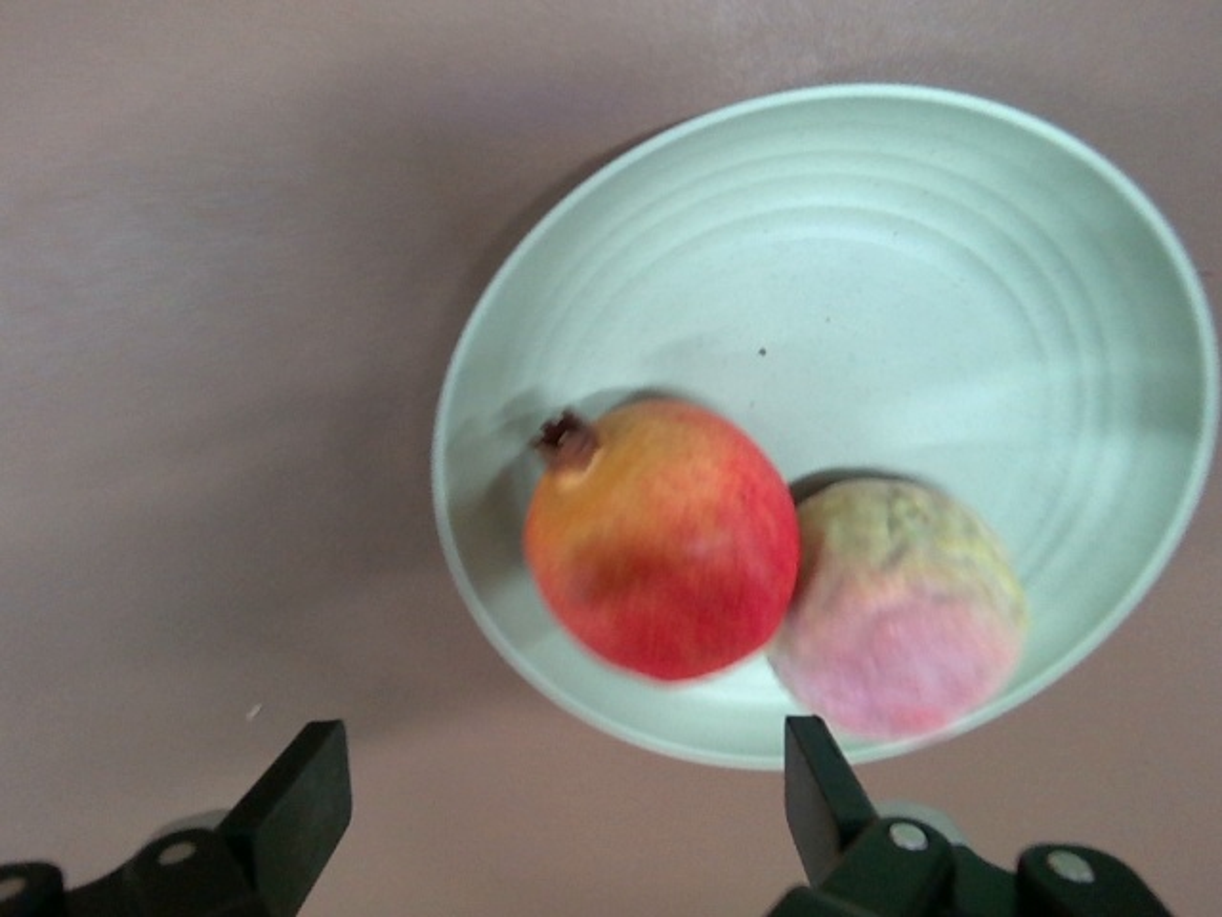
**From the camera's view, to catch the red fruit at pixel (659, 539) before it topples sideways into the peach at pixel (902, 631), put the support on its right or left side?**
right

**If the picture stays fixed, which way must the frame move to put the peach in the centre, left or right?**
right

